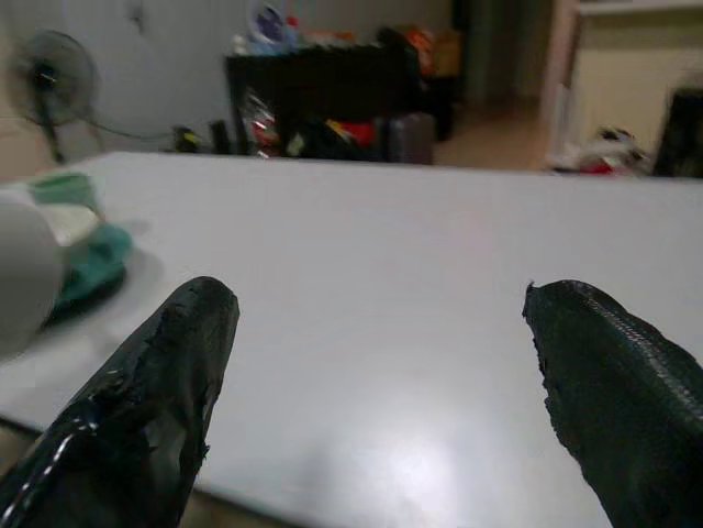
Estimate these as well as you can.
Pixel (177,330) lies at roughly 7.4cm from the camera.
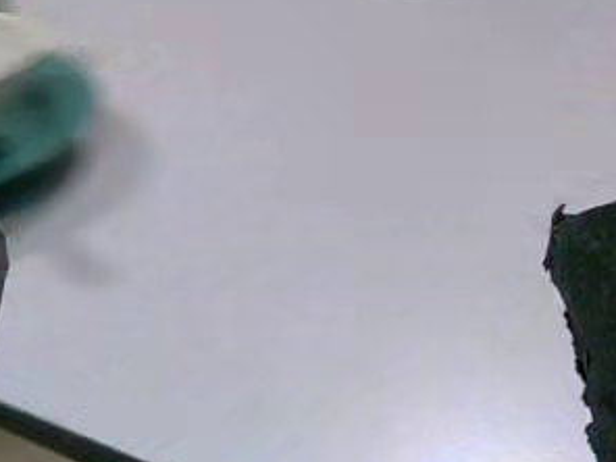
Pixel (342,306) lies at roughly 38.1cm from the camera.
